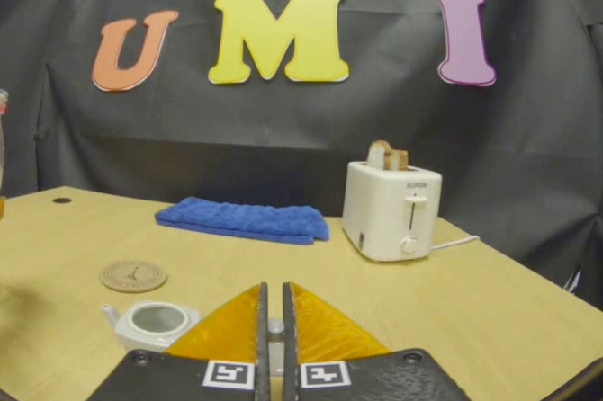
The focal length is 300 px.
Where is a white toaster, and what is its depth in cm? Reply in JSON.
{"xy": [391, 211], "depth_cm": 43.9}
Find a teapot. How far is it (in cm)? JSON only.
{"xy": [151, 321], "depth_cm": 19.8}
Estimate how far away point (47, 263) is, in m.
0.34
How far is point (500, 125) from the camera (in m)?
0.55
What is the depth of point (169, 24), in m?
0.77
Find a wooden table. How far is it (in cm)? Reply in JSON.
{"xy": [492, 330], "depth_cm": 22.0}
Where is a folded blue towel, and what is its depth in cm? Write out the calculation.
Pixel: (239, 220)
Opposite edges: (155, 214), (329, 227)
Apparent size = √((329 - 155)² + (227 - 214)²) = 174 px
Actual size ≈ 38.4 cm
Depth = focal length · actual size / apparent size = 300 · 38.4 / 174 = 66.2 cm
